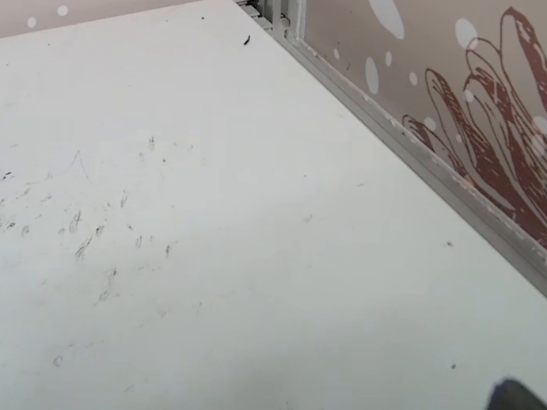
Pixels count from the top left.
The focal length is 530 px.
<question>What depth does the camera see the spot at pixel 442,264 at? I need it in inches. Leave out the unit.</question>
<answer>11.2</answer>
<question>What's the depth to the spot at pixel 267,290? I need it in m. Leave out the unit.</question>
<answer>0.266</answer>
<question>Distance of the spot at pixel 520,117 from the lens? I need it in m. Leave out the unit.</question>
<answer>0.334</answer>
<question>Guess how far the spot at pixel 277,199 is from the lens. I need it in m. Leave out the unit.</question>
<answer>0.309</answer>
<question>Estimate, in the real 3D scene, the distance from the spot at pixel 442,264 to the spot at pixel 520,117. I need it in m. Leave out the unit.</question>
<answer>0.112</answer>
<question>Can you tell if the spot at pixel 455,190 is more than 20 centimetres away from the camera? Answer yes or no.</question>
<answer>yes</answer>
